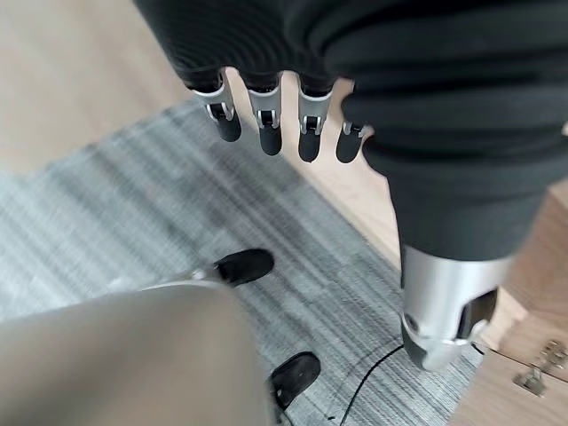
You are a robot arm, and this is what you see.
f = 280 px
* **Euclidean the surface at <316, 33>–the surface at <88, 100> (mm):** 525
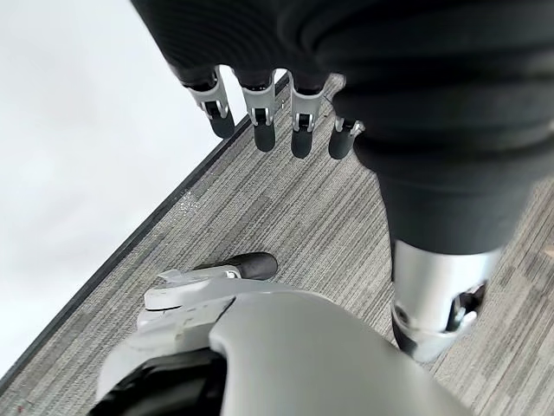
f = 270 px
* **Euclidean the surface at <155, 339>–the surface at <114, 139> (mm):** 369
